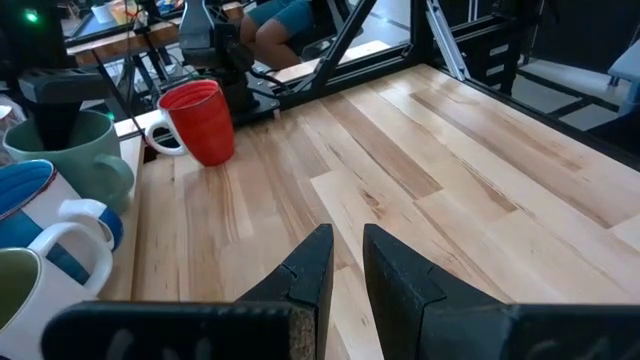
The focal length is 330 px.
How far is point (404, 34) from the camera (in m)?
3.039
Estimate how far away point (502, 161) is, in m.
0.390
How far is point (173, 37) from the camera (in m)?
1.328
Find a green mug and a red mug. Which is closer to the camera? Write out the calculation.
Green mug: at (90, 164), depth ≈ 30.8 cm
Red mug: at (196, 115), depth ≈ 42.6 cm
Compare the depths: 30.8 < 42.6
Closer: green mug
